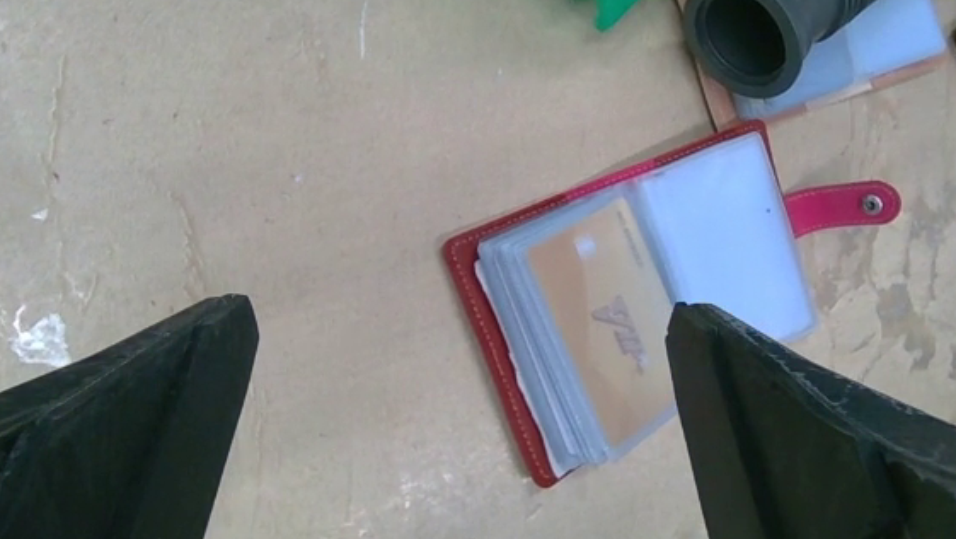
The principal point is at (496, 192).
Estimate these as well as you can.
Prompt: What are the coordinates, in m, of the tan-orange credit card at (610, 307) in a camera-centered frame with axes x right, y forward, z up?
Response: (0.045, 0.294, -0.046)

